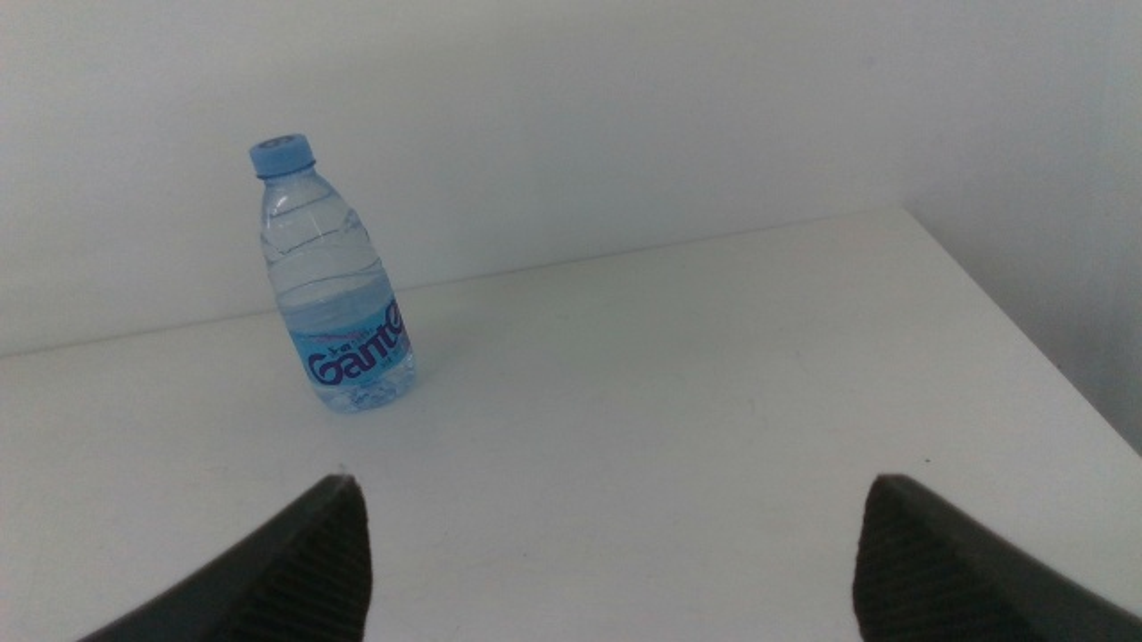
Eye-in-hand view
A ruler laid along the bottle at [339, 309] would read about 0.167 m.
